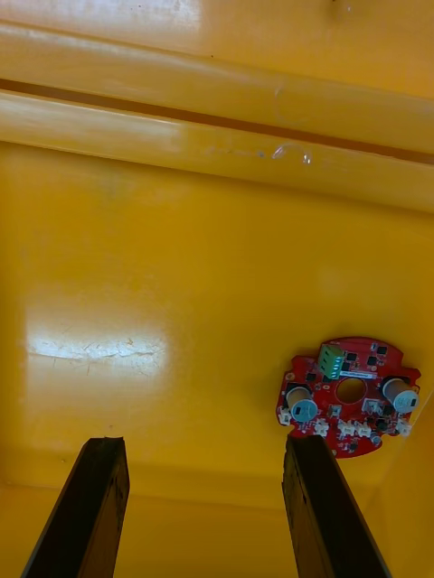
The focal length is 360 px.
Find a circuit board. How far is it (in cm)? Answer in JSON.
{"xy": [349, 398], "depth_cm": 23.4}
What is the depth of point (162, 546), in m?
0.264
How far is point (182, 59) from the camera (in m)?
0.103
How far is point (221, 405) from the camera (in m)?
0.245
